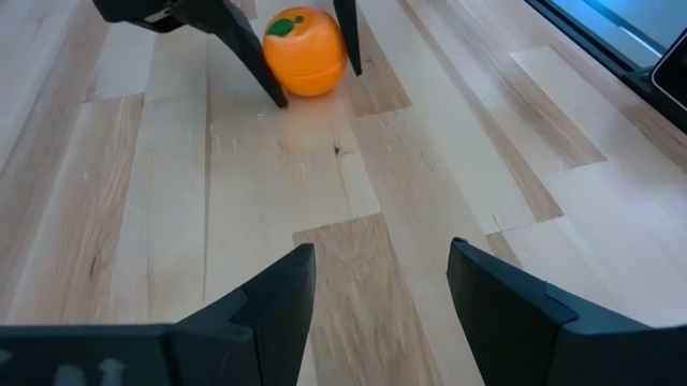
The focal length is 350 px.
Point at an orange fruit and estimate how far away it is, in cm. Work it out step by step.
Location: (304, 46)
Endpoints: (268, 63), (342, 39)
Size in pixels = √((342 - 268)² + (63 - 39)²) = 78 px
Actual size ≈ 4.7 cm
Depth = focal length · actual size / size in pixels = 350 · 4.7 / 78 = 21.1 cm
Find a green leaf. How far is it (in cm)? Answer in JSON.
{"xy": [282, 26], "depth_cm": 20.3}
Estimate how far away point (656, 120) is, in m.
0.215
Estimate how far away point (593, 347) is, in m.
0.050
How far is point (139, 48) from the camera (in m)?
0.296
